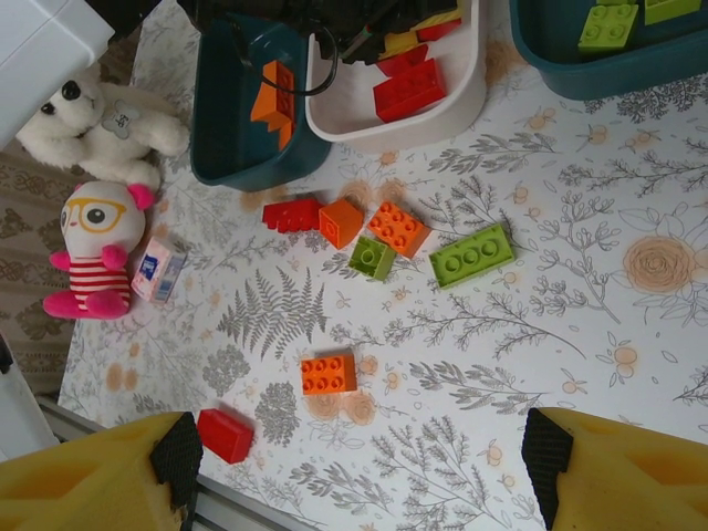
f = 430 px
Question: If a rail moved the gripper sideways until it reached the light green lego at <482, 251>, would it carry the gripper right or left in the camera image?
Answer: Right.

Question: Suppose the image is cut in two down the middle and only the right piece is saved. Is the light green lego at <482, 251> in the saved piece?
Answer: Yes.

